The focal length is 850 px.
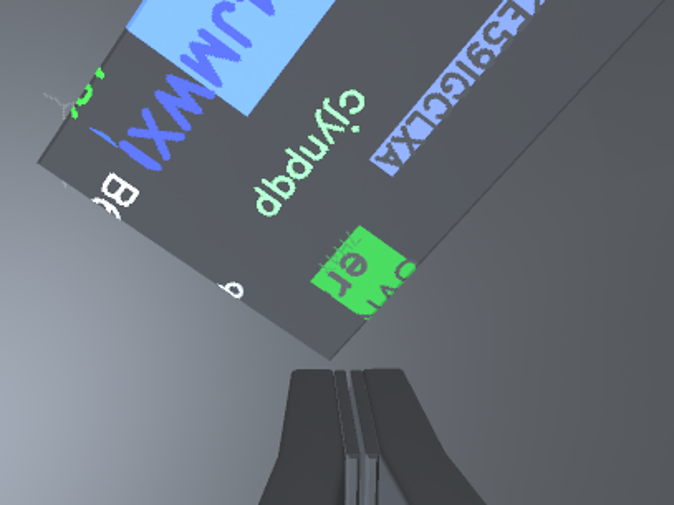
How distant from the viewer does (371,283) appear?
0.191 m

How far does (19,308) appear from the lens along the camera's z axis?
0.774ft

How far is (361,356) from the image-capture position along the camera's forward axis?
0.789ft

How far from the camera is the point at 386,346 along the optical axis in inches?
9.41

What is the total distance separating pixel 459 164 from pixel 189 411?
0.391ft

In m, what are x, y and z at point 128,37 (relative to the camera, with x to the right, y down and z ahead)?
(-0.042, -0.044, 0.167)

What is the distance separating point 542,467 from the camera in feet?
0.840

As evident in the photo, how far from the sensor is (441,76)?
17.0 cm

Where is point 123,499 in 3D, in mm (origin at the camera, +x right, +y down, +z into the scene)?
(-67, 77, 266)

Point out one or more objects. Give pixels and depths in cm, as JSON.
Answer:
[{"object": "box", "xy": [376, 38], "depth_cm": 16.7}]

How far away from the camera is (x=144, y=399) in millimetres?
249

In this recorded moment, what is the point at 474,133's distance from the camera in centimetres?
17.5
